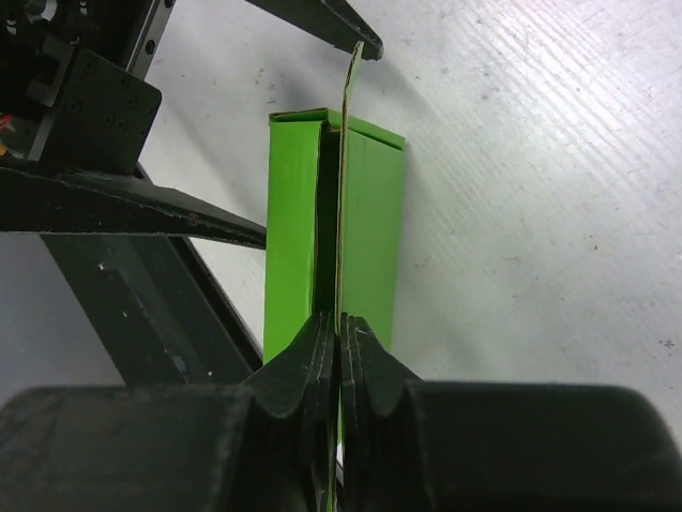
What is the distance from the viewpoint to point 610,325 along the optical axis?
18.5 cm

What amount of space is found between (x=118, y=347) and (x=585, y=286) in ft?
1.140

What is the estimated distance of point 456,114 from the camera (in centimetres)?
20.1

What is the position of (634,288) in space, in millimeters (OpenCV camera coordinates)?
(125, 14, 179)

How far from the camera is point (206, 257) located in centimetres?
29.3

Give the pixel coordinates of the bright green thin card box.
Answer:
(375, 235)

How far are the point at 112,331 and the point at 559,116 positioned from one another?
0.359 m

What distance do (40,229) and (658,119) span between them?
0.738 ft

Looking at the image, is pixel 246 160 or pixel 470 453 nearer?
pixel 470 453

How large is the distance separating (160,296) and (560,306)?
0.271 metres

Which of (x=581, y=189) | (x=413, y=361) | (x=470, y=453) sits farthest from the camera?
(x=413, y=361)

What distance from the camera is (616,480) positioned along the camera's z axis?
34mm

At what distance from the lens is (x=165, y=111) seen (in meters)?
0.289

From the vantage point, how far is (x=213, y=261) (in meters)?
0.290

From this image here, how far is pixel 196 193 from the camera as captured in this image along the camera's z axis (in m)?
0.288

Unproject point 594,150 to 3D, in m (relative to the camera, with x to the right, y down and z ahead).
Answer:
(0.108, -0.045, 0.178)

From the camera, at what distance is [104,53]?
15.5 centimetres

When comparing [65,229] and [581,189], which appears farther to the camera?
[581,189]
